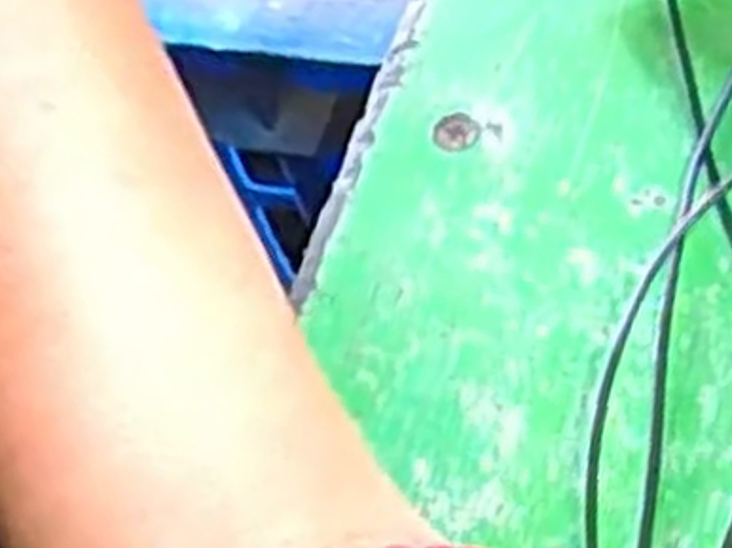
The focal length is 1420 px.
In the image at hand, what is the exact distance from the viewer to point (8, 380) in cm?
18.7

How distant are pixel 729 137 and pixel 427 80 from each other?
64mm

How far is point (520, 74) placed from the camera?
289 mm

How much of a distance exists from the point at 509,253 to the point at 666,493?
0.056 metres

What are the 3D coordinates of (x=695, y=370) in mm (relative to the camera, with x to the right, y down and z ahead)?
(59, 18, 252)

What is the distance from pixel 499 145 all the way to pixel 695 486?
81 millimetres

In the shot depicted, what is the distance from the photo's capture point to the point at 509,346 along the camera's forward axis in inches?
10.23

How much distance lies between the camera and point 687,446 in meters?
0.242

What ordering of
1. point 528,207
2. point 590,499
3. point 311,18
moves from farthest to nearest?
point 311,18 > point 528,207 > point 590,499

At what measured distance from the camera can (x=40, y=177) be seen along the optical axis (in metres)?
0.203

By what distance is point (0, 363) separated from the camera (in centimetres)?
18.9

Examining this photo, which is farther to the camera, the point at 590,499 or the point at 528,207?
the point at 528,207

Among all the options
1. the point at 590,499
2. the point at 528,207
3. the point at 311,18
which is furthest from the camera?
the point at 311,18

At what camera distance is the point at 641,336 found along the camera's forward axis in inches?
10.07

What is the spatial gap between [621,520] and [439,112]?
95 mm

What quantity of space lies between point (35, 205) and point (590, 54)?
0.134 meters

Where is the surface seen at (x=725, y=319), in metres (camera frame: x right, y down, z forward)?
(0.066, 0.009, 0.256)

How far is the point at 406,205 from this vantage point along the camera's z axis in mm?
279

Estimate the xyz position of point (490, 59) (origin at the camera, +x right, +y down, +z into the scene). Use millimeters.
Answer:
(26, -45, 294)

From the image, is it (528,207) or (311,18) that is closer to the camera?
(528,207)

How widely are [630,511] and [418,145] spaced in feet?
0.290

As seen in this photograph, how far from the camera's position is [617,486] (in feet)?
0.783

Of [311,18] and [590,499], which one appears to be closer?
[590,499]
